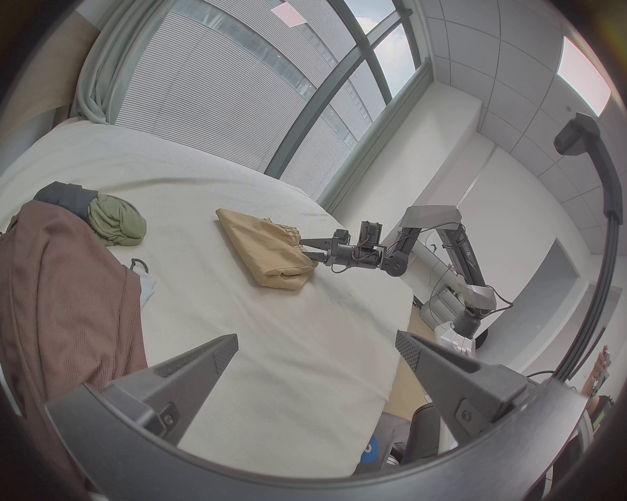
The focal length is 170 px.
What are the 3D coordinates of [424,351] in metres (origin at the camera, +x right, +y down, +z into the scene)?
(0.050, 0.045, 0.061)

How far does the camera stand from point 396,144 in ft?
6.10

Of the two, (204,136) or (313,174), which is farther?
(313,174)

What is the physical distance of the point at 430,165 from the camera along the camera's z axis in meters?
1.70

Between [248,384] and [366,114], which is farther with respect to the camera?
[366,114]

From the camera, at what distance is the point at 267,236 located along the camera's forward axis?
423 millimetres

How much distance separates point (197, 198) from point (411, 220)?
23.60 inches

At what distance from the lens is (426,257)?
2.13m

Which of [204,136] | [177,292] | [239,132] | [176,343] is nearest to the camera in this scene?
[176,343]

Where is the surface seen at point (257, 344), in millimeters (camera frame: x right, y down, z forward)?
(-87, 146, 237)

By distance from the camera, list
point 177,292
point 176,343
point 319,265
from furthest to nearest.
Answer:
point 319,265, point 177,292, point 176,343

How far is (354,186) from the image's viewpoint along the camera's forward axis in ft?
6.95

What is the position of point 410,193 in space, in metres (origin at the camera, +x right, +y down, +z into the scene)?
(1.194, -0.712, 1.861)

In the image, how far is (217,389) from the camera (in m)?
0.15

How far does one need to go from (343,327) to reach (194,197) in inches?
21.80

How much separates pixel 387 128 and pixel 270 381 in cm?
249.7

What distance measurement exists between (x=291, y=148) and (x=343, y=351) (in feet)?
5.08

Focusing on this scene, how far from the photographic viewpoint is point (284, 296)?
1.194 ft

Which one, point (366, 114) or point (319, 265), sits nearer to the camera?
point (319, 265)

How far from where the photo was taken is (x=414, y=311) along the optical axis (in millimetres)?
2155

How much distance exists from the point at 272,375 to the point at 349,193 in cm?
225.1

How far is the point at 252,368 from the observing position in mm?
200

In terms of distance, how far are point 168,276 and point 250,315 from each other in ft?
0.51
